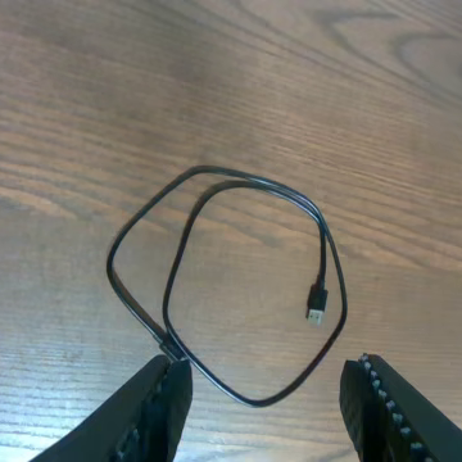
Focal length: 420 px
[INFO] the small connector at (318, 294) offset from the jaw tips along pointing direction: 26.1 cm
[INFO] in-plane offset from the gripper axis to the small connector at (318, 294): Right: 4.8 cm, then down: 15.7 cm
